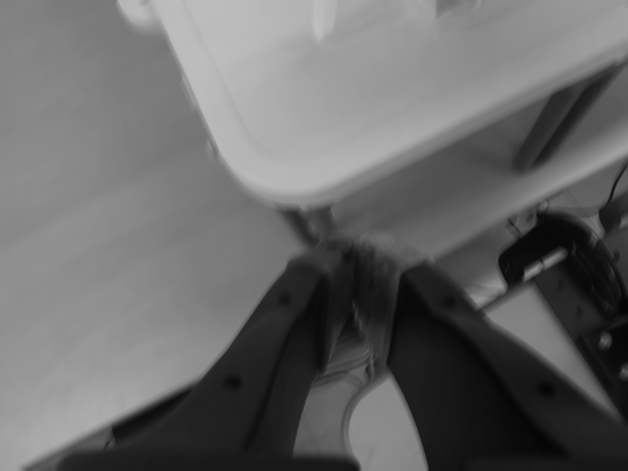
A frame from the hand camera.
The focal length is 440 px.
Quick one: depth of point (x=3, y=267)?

approximately 54.4 centimetres

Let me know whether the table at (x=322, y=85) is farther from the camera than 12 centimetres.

yes

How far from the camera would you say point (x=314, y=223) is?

approximately 37.2 centimetres

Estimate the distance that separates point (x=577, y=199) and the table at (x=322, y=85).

approximately 112.1 centimetres

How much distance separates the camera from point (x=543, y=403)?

approximately 6.3 centimetres

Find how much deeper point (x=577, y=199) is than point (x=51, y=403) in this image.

approximately 67.8 centimetres

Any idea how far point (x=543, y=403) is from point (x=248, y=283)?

approximately 44.8 centimetres

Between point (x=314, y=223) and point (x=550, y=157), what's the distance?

approximately 27.2 centimetres

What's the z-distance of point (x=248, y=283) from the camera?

approximately 49.7 centimetres

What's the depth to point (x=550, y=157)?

approximately 45.8 centimetres

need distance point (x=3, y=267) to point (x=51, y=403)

approximately 18.5 centimetres

